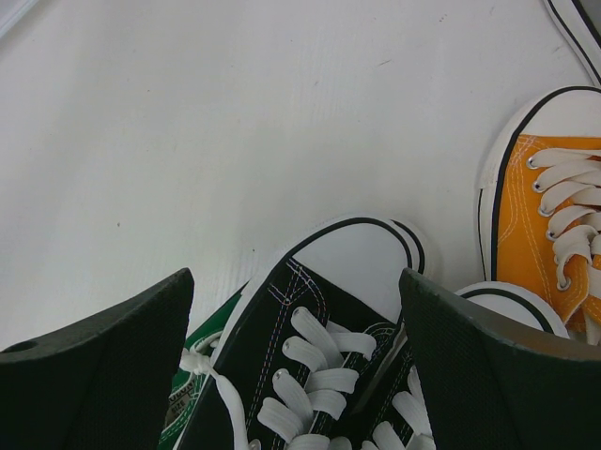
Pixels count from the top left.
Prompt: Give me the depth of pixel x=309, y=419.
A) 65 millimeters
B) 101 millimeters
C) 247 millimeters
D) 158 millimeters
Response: D

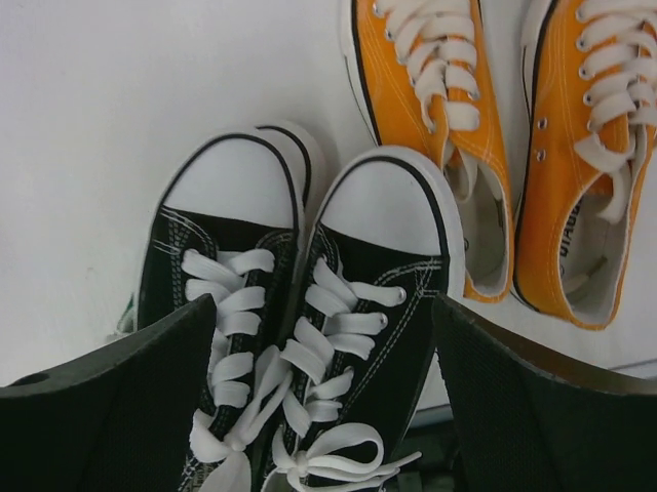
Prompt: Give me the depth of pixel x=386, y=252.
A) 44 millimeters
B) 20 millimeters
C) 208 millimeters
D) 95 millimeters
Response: C

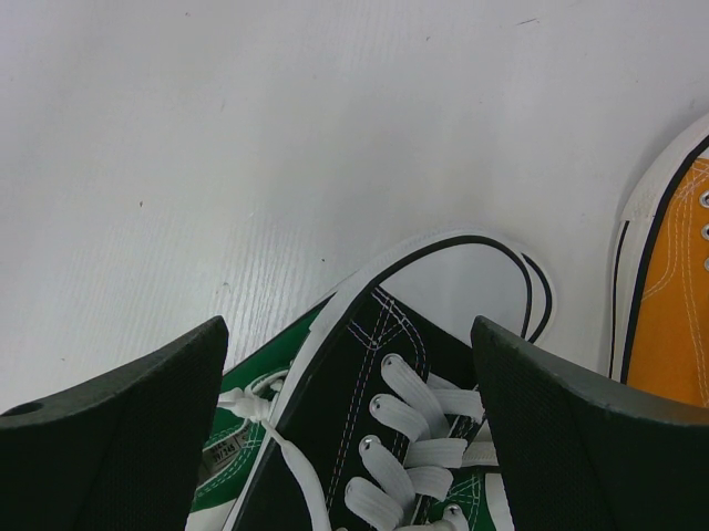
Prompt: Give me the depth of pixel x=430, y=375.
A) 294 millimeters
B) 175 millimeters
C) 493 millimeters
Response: B

